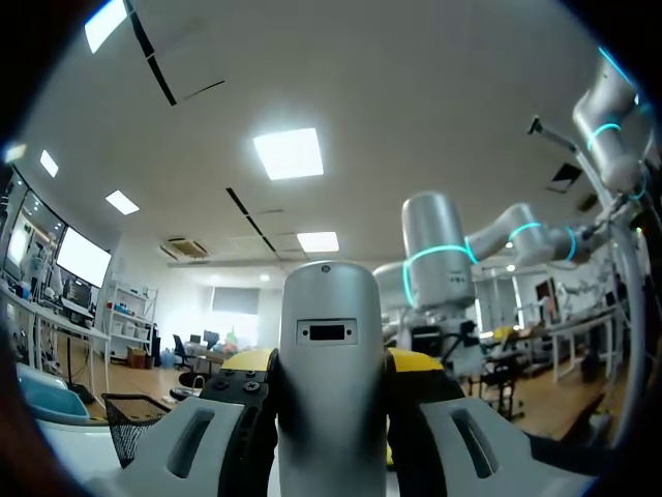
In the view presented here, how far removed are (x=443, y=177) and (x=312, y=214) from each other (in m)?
1.737

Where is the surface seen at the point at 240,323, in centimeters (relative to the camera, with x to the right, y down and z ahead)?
(-230.8, 161.4, 475.5)

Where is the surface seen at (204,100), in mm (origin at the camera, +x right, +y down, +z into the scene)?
(-1123, -1323, 1254)

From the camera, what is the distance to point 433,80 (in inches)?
46.58

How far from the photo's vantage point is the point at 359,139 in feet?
5.974

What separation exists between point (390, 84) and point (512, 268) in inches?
191.40

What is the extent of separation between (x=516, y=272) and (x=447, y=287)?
216.98 inches

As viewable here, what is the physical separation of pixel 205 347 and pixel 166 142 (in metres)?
4.707

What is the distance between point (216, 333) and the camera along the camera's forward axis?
14.942 ft

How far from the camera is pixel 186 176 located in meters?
2.011

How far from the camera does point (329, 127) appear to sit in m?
1.710

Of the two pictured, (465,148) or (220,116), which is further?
(465,148)

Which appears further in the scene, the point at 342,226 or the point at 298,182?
the point at 342,226

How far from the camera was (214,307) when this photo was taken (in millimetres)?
4960

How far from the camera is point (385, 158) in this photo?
6.669 ft

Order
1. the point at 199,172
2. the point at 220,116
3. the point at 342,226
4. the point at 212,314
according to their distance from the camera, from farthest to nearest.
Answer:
the point at 212,314 > the point at 342,226 > the point at 199,172 > the point at 220,116

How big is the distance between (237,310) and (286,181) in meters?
3.855

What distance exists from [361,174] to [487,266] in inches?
145.96

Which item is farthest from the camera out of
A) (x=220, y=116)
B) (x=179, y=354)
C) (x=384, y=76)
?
(x=179, y=354)

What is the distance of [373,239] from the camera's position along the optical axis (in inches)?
138.73

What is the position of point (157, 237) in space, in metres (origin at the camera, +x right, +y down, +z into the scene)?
(-3.422, -0.362, 3.163)

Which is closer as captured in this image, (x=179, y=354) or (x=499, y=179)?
(x=499, y=179)

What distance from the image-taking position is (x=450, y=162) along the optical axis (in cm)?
197.7
